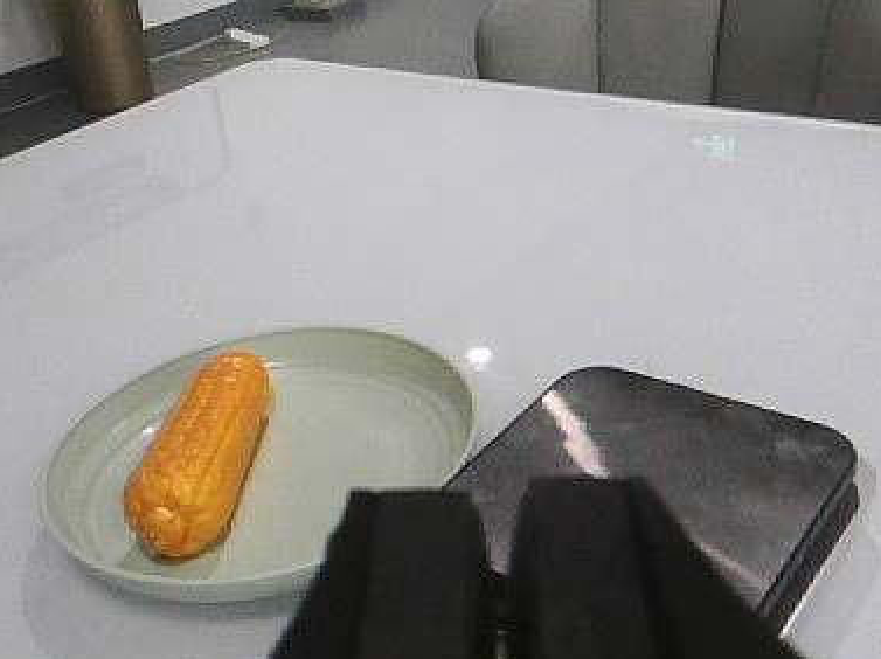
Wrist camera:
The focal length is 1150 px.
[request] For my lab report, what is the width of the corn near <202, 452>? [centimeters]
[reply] ~4.6 cm.
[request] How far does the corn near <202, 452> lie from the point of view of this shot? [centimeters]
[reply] ~49.3 cm.
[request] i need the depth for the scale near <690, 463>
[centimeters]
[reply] ~46.3 cm.
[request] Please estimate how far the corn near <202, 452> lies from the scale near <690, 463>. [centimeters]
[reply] ~20.5 cm.
